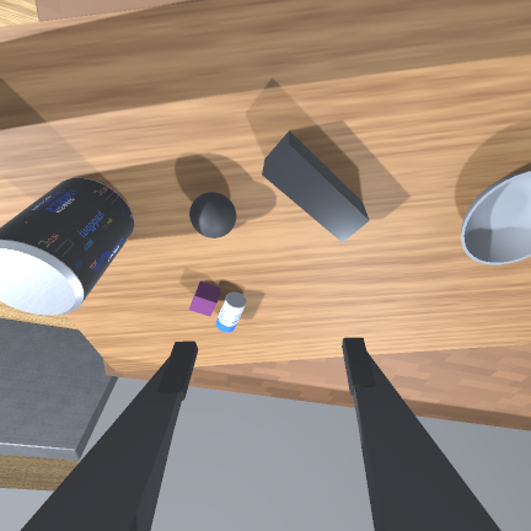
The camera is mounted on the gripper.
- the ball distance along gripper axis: 16 cm.
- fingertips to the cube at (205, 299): 24 cm.
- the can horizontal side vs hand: Left.
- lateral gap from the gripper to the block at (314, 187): 3 cm right.
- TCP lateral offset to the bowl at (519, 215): 25 cm right.
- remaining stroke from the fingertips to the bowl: 19 cm.
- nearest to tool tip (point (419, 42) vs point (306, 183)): Point (306, 183).
